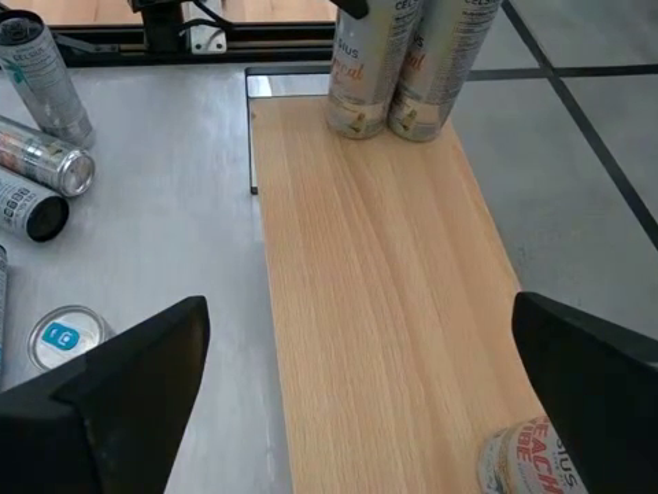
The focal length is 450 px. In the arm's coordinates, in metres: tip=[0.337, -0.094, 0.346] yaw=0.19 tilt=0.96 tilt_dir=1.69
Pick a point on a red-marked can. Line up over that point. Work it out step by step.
Red-marked can: pixel (539, 460)
Going straight down, the gripper lands at: (303, 455)
Offset right in the picture ≈ 0.110 m
Offset up in the picture ≈ -0.012 m
Picture right, in the arm's axes = (cos(yaw), sin(yaw)) = (cos(0.19), sin(0.19)) = (0.982, 0.189)
Picture up, in the arm's axes = (-sin(yaw), cos(yaw)) = (-0.189, 0.982)
Move = offset right * picture right + offset up * picture up = 0.110 * (0.982, 0.189) + (-0.012) * (-0.189, 0.982) = (0.110, 0.009) m
New position = tip + move = (0.337, -0.094) + (0.110, 0.009) = (0.447, -0.085) m
Distance to move = sqrt(0.110^2 + 0.009^2) = 0.110 m
Lined up to begin with (within 0.02 m)? 0.110 >= 0.02, so no
